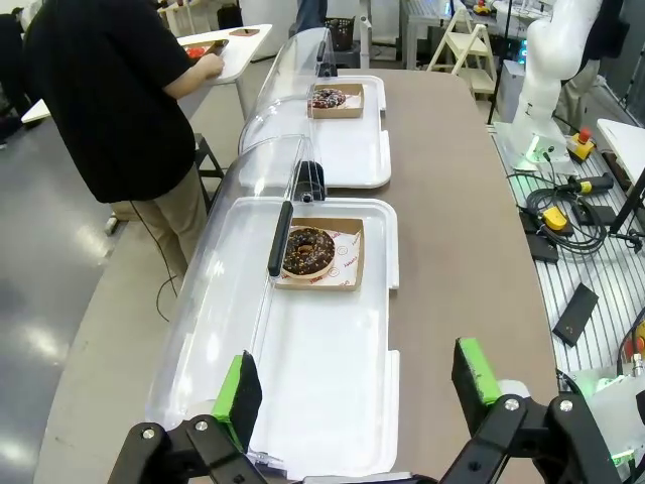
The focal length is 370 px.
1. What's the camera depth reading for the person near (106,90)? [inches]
The person near (106,90) has a depth from the camera of 23.8 inches.
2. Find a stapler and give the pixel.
I'd need a view that shows the stapler, and this one doesn't.
